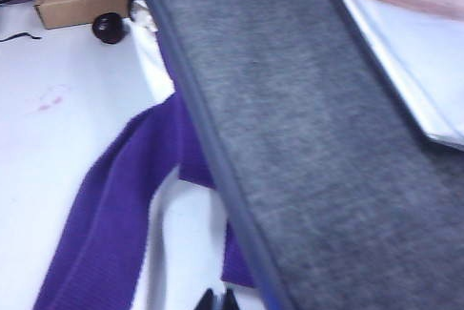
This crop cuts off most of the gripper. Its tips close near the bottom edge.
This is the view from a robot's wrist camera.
**fingertips to the grey fabric case at pixel <392, 246>, forward component along the gripper's axis only?
(a) 0.075 m (b) 0.041 m**
b

**fingertips to the purple strap at pixel <83, 305>, forward component along the gripper's axis only?
(a) 0.123 m (b) 0.050 m (c) 0.078 m (d) 0.032 m**
b

**fingertips to the black ball at pixel <108, 29>, forward component along the gripper's axis only?
(a) 0.195 m (b) 0.114 m (c) 0.334 m (d) 0.066 m**
c

**How should I move, left or right, to get my gripper in line with the black ball at pixel <108, 29>?
(a) left (b) right**
a

**how far is the purple strap at pixel <83, 305> off the gripper centerline, left or right?
(a) left: 0.064 m (b) right: 0.064 m**
a

**Tell me the sideways offset of the grey fabric case at pixel <392, 246> relative to the end effector.
(a) left: 0.052 m (b) right: 0.052 m**
b

